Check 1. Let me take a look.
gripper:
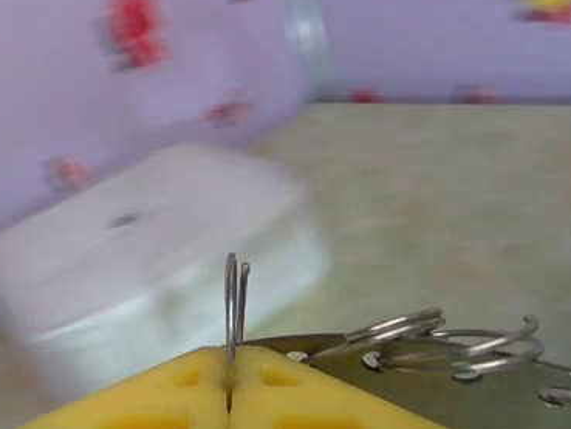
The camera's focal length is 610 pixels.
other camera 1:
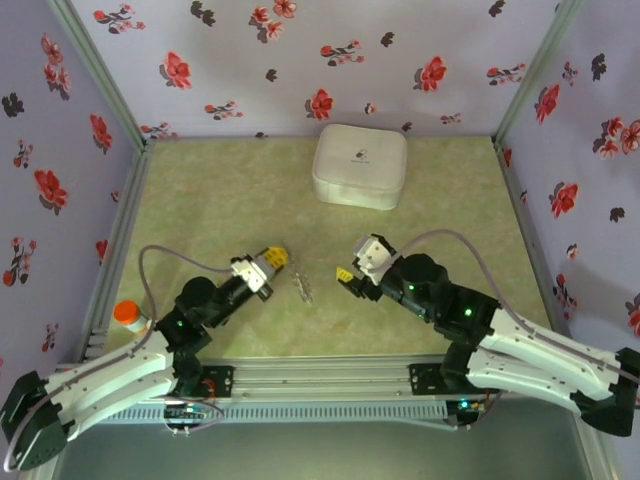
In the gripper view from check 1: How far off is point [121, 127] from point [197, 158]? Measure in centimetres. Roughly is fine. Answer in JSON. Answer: {"value_cm": 17}
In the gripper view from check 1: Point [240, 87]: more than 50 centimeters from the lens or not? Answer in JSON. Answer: {"value": true}
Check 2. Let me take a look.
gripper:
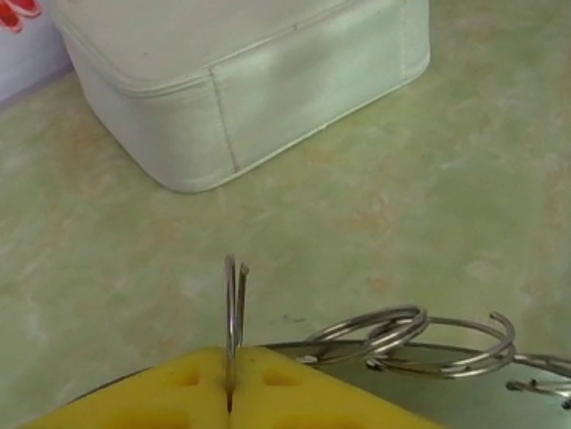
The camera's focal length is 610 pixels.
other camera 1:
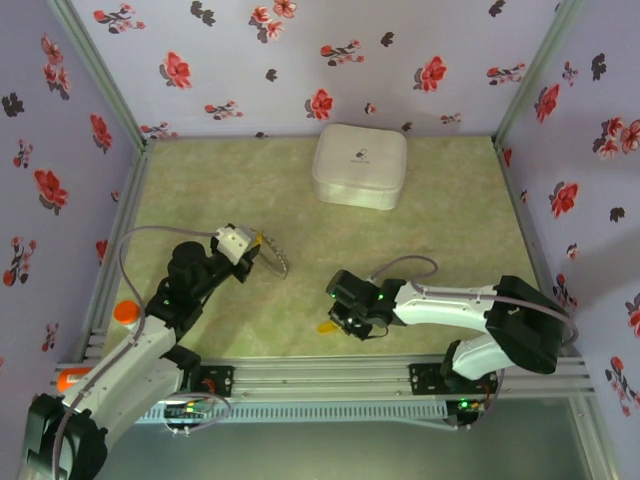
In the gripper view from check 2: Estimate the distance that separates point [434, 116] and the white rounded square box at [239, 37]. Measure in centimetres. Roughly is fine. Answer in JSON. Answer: {"value_cm": 16}
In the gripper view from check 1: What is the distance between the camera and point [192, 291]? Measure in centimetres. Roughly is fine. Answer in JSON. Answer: {"value_cm": 46}
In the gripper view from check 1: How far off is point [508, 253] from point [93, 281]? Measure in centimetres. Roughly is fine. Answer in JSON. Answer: {"value_cm": 33}
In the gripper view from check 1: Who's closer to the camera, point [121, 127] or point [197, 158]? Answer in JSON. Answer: {"value": "point [197, 158]"}
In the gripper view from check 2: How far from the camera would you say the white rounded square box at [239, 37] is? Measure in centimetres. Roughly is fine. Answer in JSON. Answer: {"value_cm": 39}
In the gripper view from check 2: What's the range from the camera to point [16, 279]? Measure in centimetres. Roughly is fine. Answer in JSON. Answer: {"value_cm": 39}
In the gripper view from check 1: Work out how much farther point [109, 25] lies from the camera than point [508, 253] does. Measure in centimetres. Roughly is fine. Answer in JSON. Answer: {"value_cm": 19}
